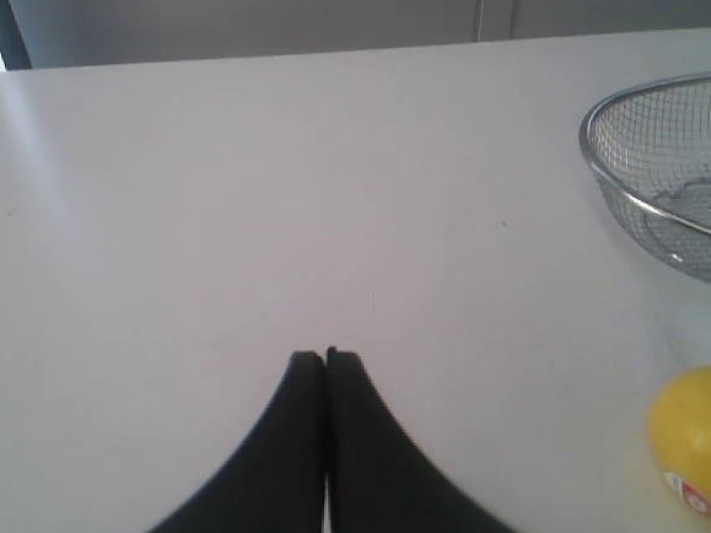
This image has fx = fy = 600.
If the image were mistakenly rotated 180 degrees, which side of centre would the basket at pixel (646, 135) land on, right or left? left
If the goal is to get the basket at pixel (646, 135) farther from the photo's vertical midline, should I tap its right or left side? left
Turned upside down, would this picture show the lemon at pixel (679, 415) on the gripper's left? yes
